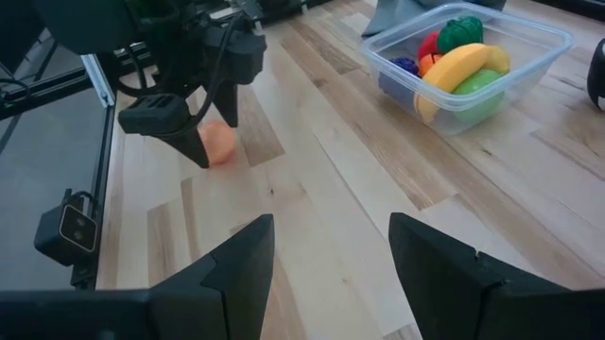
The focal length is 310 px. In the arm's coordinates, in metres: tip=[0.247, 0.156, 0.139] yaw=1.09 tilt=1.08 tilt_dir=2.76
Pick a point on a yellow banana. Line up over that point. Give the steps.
Yellow banana: at (454, 69)
Spot straight below the gripper: (354, 335)
Error right in the picture ≈ 0.132 m
Error up in the picture ≈ 0.234 m
Picture right, in the arm's axes = (cos(yaw), sin(yaw)) = (cos(1.09), sin(1.09)) = (0.462, 0.887)
Picture up, in the arm's axes = (-sin(yaw), cos(yaw)) = (-0.887, 0.462)
Move = error right × picture right + error up × picture up = 0.132 × (0.462, 0.887) + 0.234 × (-0.887, 0.462) = (-0.147, 0.225) m
New position = tip + move = (0.247, 0.156) + (-0.147, 0.225) = (0.100, 0.381) m
Distance to move = √((-0.147)² + 0.225²) = 0.269 m
Lined up before moving (within 0.02 m)? 0.269 ≥ 0.02, so no
